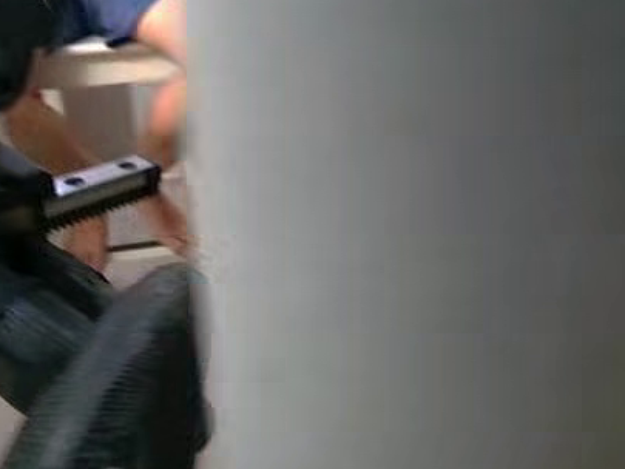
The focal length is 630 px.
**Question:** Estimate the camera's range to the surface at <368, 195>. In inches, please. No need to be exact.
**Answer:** 2 inches

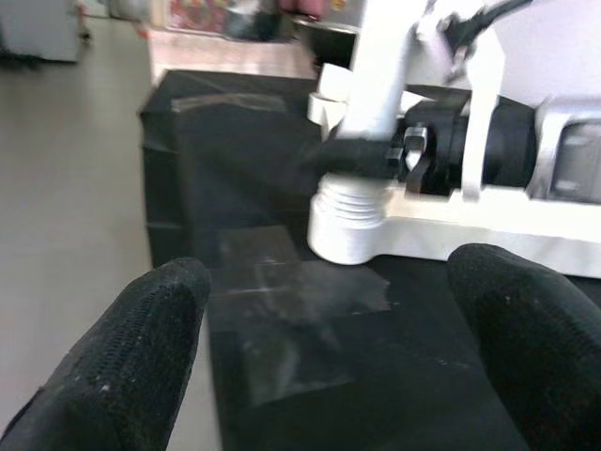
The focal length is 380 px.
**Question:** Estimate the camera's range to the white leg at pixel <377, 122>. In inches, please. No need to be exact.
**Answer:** 9 inches

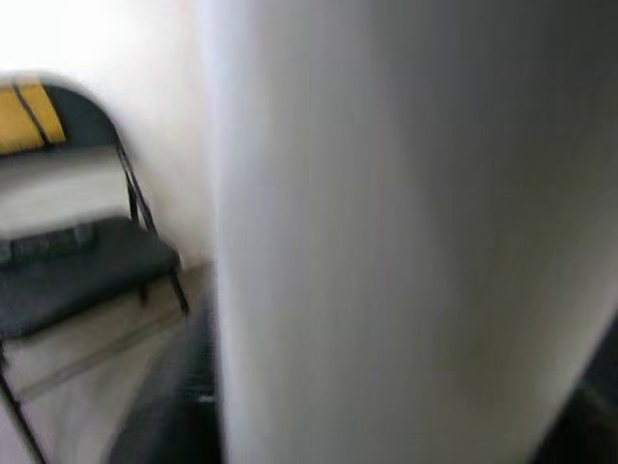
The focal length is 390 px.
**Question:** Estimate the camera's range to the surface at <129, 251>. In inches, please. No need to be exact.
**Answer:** 34 inches

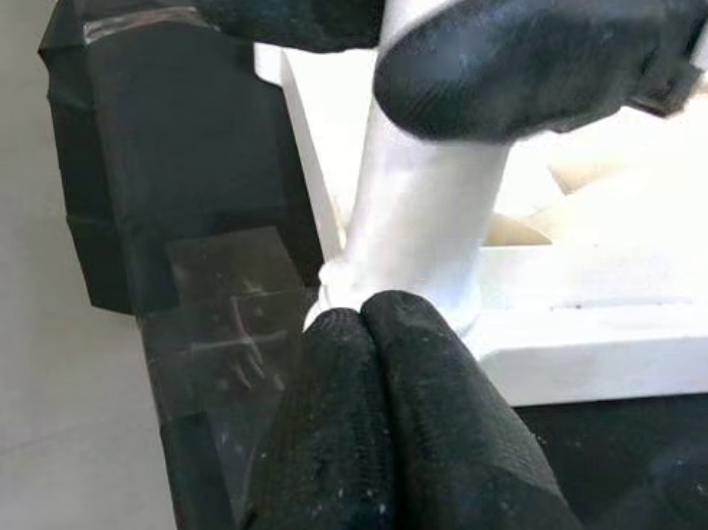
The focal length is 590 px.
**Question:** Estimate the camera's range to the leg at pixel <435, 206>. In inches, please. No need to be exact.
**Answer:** 6 inches

